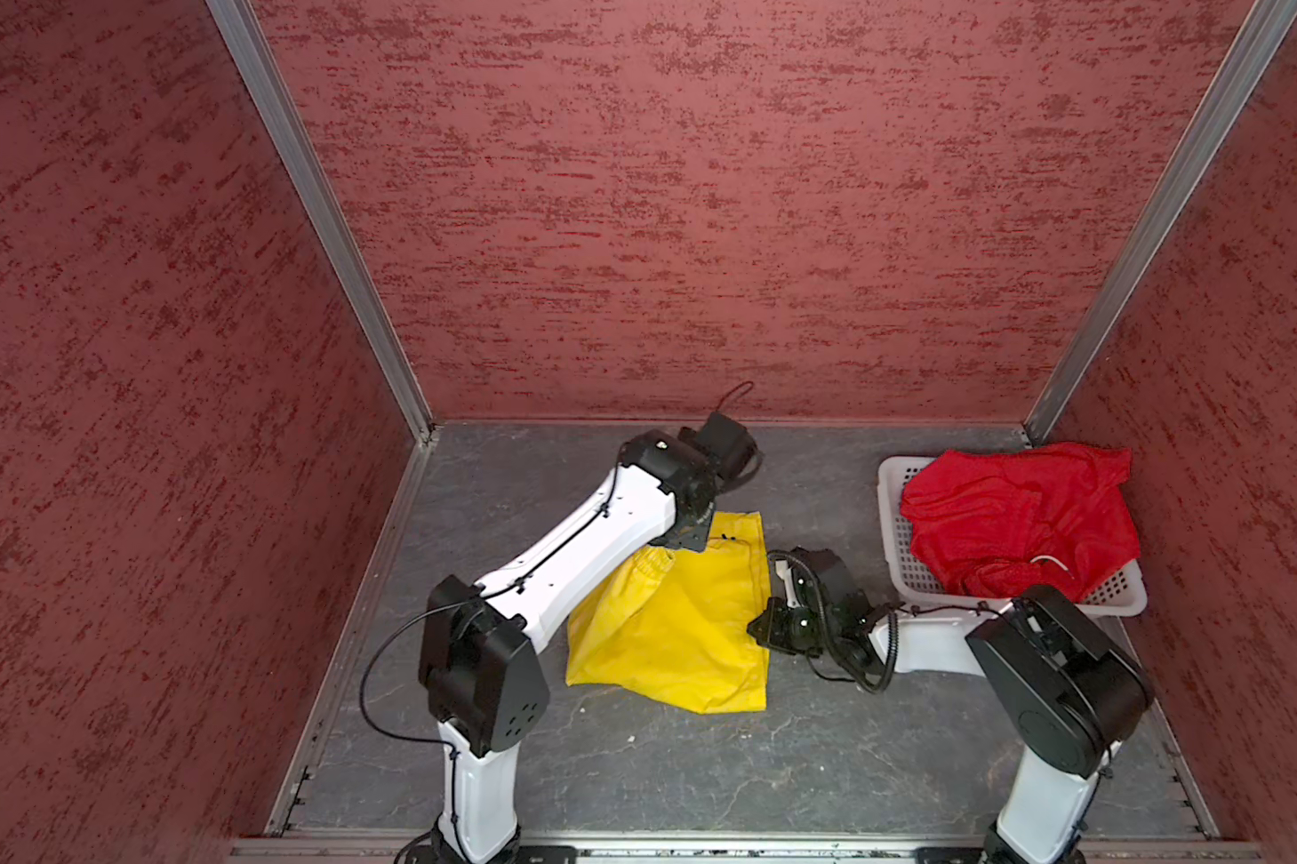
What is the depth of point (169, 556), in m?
0.68
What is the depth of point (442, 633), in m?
0.49
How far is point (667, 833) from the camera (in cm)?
79.6
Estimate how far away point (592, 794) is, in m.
0.82
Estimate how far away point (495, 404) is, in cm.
124.2
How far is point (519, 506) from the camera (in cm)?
111.5
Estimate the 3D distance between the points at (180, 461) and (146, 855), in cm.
40.2
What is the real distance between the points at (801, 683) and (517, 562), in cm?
54.0
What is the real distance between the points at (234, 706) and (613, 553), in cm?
57.6
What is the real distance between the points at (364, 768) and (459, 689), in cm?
46.3
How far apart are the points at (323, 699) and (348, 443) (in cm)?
38.8
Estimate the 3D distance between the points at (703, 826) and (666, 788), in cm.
6.5
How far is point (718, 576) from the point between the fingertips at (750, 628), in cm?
9.6
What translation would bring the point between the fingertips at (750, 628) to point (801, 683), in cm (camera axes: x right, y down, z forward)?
6.9, 6.8, -4.7
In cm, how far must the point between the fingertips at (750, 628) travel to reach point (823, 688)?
13.5
